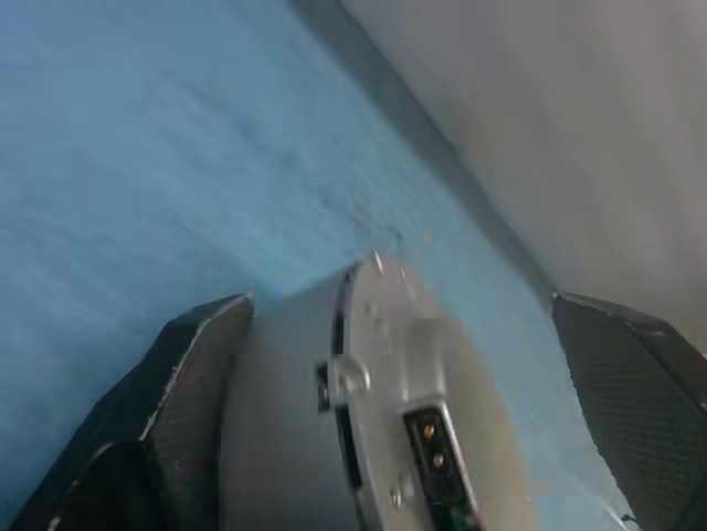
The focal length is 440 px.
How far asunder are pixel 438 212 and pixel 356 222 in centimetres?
20.8

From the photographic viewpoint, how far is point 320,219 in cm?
22.5

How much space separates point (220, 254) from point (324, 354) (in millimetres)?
81

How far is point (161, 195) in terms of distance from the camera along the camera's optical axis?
0.139 metres

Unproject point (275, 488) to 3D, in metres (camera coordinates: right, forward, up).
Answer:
(-0.012, 0.071, -0.036)

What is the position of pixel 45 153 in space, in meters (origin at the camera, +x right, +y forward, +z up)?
(-0.079, 0.112, 0.030)

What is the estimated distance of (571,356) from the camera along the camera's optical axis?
98 mm

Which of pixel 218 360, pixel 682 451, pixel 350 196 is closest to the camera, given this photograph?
pixel 682 451

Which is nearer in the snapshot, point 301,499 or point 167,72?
point 301,499

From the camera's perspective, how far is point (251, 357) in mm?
90

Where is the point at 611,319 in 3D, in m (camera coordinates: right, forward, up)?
(0.049, 0.080, -0.009)

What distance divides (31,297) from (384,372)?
0.075m

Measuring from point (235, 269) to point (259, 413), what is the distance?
3.09 inches

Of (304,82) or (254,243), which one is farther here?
(304,82)

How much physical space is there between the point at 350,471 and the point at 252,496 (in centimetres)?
1.8

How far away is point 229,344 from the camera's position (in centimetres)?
9.0

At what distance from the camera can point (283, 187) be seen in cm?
21.1

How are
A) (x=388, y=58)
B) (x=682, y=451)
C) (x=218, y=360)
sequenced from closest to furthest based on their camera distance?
(x=682, y=451)
(x=218, y=360)
(x=388, y=58)

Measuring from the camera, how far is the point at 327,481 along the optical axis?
0.068 m

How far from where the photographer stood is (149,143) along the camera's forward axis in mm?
148

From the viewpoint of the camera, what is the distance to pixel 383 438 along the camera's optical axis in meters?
0.072

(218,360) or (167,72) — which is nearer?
(218,360)
